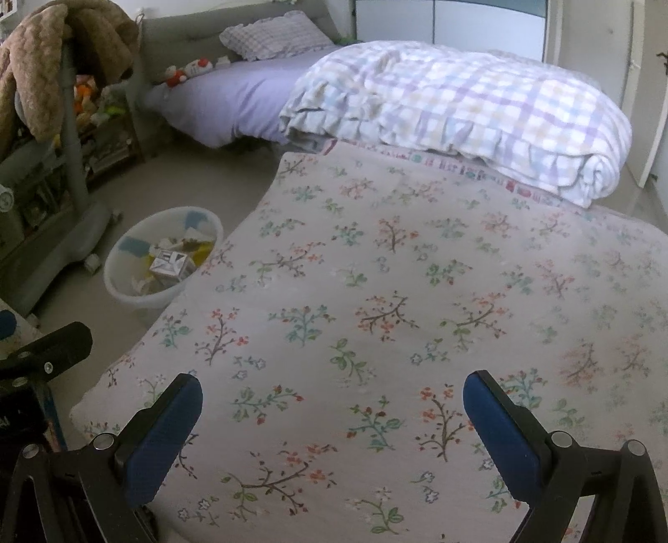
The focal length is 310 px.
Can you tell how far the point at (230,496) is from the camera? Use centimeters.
Approx. 16.7 cm.
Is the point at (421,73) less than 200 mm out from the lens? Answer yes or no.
No.
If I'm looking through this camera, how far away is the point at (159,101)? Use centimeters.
Approx. 115.7 cm.
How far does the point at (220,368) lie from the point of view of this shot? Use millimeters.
Approx. 241 mm.
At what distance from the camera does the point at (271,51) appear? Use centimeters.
Approx. 133.3 cm.
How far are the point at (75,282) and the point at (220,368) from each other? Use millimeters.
Approx. 941 mm.
